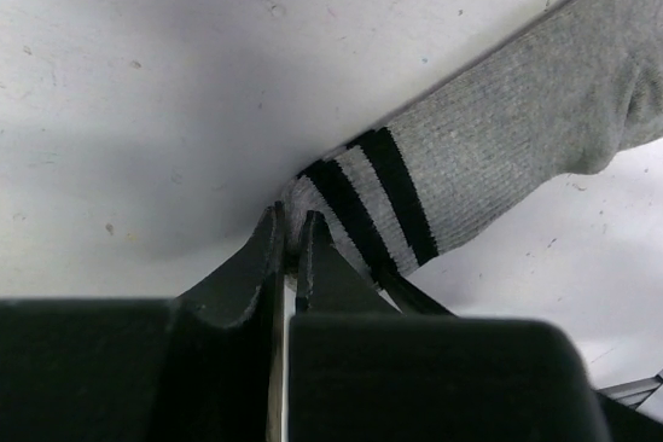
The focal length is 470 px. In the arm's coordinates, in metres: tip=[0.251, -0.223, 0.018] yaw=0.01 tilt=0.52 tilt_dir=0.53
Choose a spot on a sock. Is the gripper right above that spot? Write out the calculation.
Sock: at (600, 79)
Spot straight below the gripper: (287, 201)
Gap right in the image ≈ 0.123 m
Gap up in the image ≈ 0.025 m
Image right, in the arm's axes = (cos(yaw), sin(yaw)) = (cos(0.01), sin(0.01)) = (1.000, 0.010)
Image up, in the arm's axes = (-sin(yaw), cos(yaw)) = (-0.010, 1.000)
Move = gap right × image right + gap up × image up = 0.123 × (1.000, 0.010) + 0.025 × (-0.010, 1.000) = (0.123, 0.026) m
New position = tip + move = (0.251, -0.223) + (0.123, 0.026) = (0.374, -0.197) m
Distance to move = √(0.123² + 0.026²) = 0.126 m
Lined up (within 0.02 m)? 0.126 ≥ 0.02, so no
